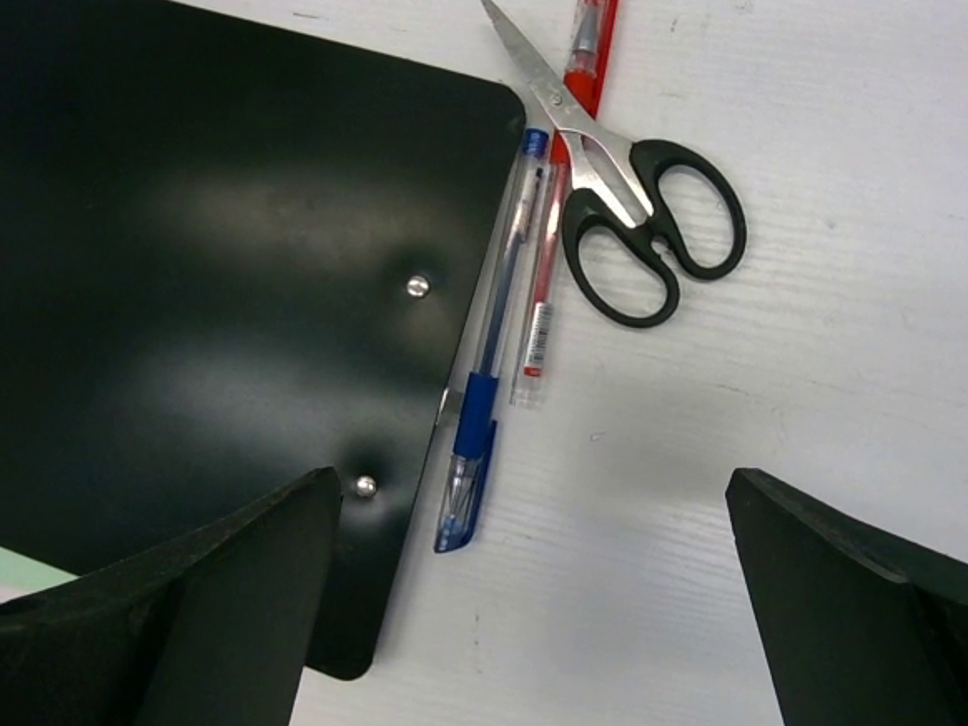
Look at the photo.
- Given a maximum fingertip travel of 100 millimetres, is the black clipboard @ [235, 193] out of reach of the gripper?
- Yes
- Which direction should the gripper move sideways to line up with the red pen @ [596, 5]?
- Right
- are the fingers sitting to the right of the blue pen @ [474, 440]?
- Yes
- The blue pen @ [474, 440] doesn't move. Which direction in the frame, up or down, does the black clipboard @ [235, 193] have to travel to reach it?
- Down
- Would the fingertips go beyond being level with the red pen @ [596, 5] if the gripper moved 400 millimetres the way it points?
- Yes
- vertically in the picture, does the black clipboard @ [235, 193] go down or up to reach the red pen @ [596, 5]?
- Up
